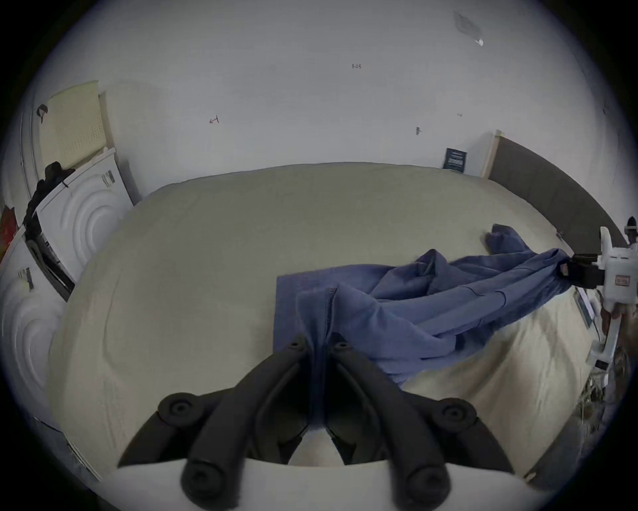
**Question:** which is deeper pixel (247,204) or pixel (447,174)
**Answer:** pixel (447,174)

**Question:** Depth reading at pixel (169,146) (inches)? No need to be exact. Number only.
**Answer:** 25

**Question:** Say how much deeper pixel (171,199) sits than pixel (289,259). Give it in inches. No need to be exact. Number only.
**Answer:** 11

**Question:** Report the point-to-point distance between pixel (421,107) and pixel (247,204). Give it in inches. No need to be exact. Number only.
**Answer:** 37

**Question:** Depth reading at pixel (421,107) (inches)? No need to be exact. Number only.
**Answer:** 26

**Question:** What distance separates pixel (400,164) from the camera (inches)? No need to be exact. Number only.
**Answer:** 34

